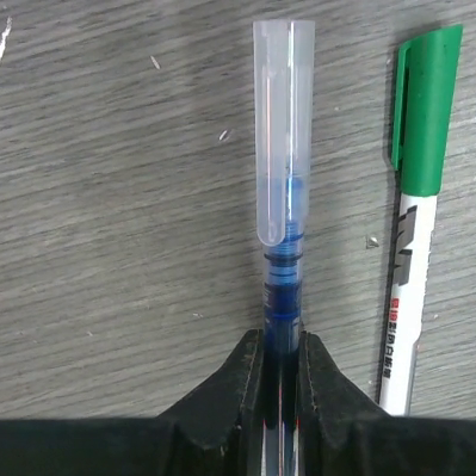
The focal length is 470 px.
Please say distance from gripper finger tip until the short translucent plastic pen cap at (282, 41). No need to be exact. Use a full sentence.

The separation between the fingertips and the short translucent plastic pen cap at (282, 41) measures 0.09 metres.

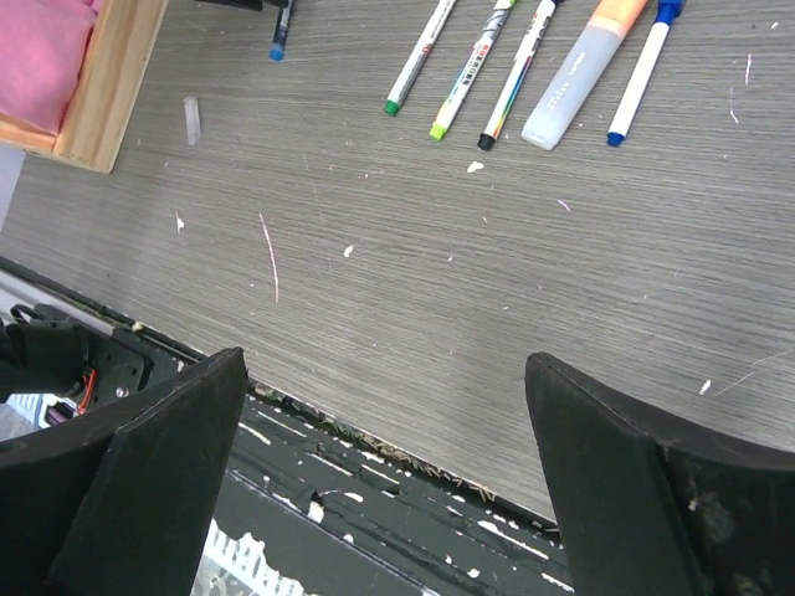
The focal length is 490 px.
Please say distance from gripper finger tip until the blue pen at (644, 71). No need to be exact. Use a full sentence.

The separation between the fingertips and the blue pen at (644, 71) measures 0.24 metres.

